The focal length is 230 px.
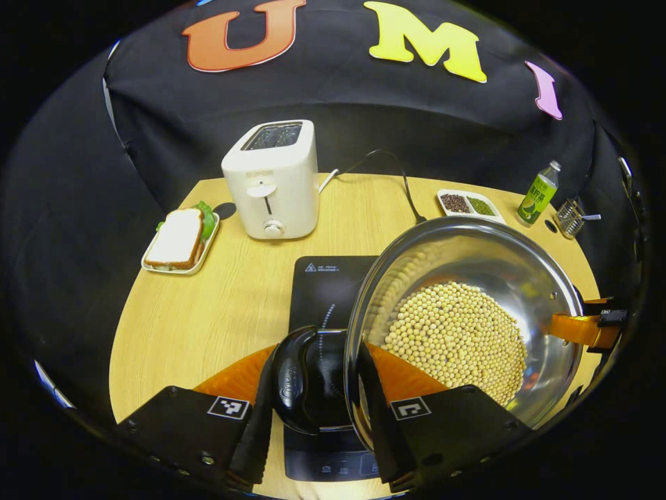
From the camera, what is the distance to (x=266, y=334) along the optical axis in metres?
0.246

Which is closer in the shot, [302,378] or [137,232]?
[302,378]

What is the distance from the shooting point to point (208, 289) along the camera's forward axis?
0.283 m

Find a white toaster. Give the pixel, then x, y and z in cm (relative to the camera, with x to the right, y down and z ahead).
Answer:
(273,181), at (-7.2, -9.5, 25.2)

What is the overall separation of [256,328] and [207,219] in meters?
0.229

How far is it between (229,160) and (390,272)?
238 millimetres

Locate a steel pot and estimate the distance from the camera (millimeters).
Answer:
(495,256), 196 millimeters

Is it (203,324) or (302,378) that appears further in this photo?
(203,324)

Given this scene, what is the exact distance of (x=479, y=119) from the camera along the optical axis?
0.403 meters

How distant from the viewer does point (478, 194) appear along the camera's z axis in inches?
16.87

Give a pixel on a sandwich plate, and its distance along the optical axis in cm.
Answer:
(179,239), 29.4 cm

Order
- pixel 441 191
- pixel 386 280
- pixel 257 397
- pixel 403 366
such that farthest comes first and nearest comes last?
1. pixel 441 191
2. pixel 386 280
3. pixel 403 366
4. pixel 257 397

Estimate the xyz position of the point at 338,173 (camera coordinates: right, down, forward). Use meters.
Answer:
(0.014, -0.191, 0.467)

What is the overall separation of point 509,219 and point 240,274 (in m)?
0.575

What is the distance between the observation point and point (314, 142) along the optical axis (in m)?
0.309

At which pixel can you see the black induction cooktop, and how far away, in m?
(325, 284), 0.247 m

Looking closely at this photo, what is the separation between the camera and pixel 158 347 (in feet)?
0.693

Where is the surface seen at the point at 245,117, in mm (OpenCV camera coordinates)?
(-201, -356, 404)

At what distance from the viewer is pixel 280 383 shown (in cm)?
9.7

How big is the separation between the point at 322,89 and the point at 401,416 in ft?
1.861

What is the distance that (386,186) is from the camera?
0.457m
